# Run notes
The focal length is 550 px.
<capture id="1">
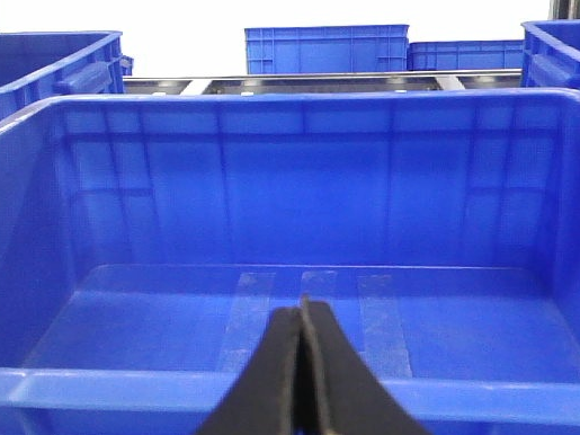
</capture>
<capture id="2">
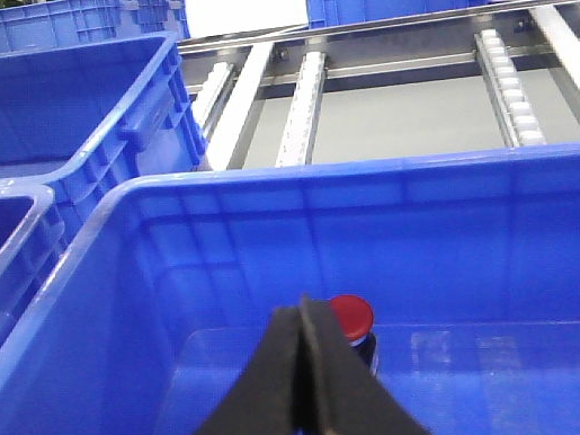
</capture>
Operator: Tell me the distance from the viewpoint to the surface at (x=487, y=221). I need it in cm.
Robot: Depth: 38.6 centimeters.
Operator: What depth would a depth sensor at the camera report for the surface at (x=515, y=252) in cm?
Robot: Around 40.1 centimeters.
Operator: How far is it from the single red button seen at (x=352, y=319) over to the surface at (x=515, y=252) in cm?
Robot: Roughly 12.9 centimeters in a straight line.
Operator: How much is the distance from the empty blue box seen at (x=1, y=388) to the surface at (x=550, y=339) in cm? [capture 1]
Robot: 37.3 centimeters
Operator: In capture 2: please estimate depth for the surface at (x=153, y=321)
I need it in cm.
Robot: The surface at (x=153, y=321) sits about 44.2 centimeters away.
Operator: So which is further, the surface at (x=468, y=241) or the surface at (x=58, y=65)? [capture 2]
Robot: The more distant is the surface at (x=58, y=65).
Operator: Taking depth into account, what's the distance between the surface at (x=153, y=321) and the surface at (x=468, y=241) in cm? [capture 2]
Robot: Just about 24.7 centimeters.
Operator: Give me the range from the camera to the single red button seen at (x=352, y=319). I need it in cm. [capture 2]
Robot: The depth is 38.5 centimeters.
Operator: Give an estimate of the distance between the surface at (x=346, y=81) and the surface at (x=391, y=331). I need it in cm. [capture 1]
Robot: Estimated: 76.4 centimeters.
